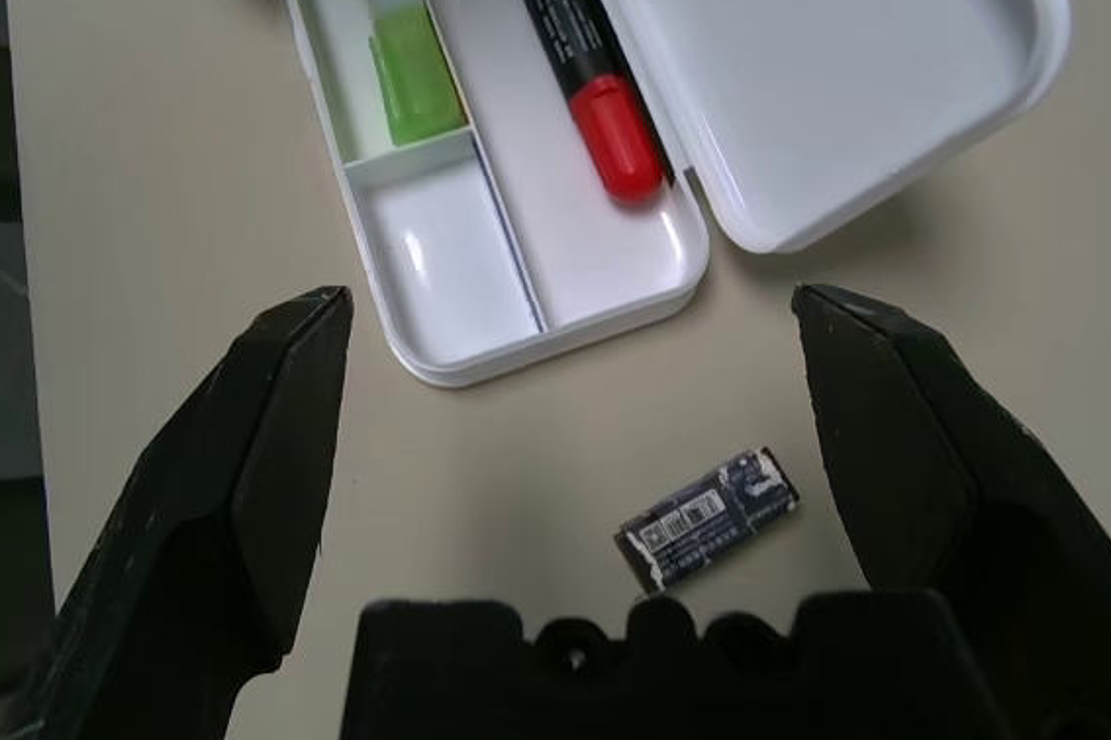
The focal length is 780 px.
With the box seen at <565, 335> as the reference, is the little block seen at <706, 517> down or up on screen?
down
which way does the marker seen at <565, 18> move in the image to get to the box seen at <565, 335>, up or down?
down
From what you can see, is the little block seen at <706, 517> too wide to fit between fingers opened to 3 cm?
nope
